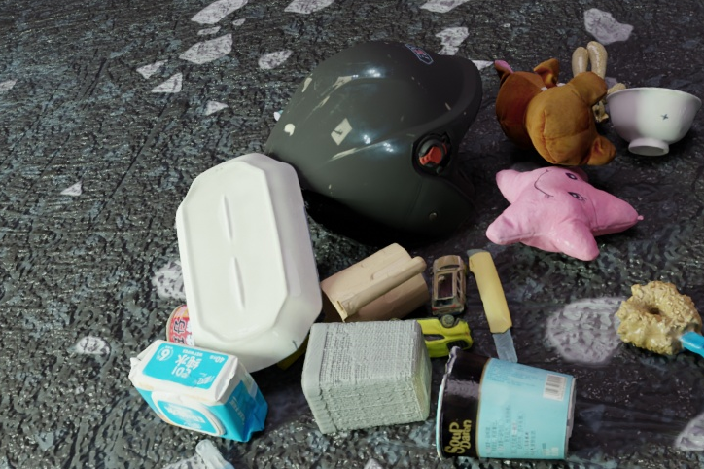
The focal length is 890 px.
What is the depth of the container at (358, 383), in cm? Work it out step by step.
Edge pixels: (302, 376), (431, 376)
Physical span ≈ 13.3 cm
Apparent span = 431 - 302 = 129 px
Depth = focal length · physical span / apparent span = 890 · 13.3 / 129 = 91.8 cm
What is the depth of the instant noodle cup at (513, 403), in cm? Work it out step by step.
Edge pixels: (438, 403), (574, 403)
Physical span ≈ 12.9 cm
Apparent span = 574 - 438 = 136 px
Depth = focal length · physical span / apparent span = 890 · 12.9 / 136 = 84.4 cm
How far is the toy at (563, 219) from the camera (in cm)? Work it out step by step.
Edge pixels: (500, 192), (642, 218)
Physical span ≈ 17.0 cm
Apparent span = √((642 - 500)² + (218 - 192)²) = 144 px
Depth = focal length · physical span / apparent span = 890 · 17.0 / 144 = 105.1 cm
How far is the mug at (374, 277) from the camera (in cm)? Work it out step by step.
Edge pixels: (320, 285), (427, 285)
Physical span ≈ 11.8 cm
Apparent span = 427 - 320 = 107 px
Depth = focal length · physical span / apparent span = 890 · 11.8 / 107 = 98.1 cm
